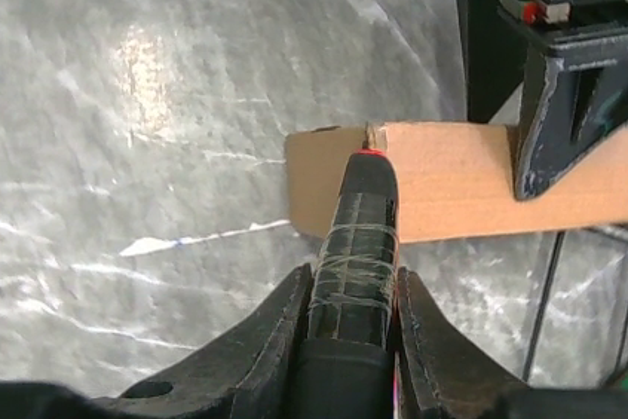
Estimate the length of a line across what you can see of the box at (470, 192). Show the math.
True span ≈ 5.1 cm
Opposite edges: (470, 124), (470, 235)
Span in the image = 235 − 124 = 111 px
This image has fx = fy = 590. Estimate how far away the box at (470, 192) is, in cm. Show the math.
Depth = focal length × true span / span in the image = 590 × 5.1 / 111 = 27.1 cm
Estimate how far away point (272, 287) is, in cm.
31.8
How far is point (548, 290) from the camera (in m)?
0.401
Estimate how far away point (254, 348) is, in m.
0.092
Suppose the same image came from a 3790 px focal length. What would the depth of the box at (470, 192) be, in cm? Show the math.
Depth = focal length × true span / span in the image = 3790 × 5.1 / 111 = 174.1 cm
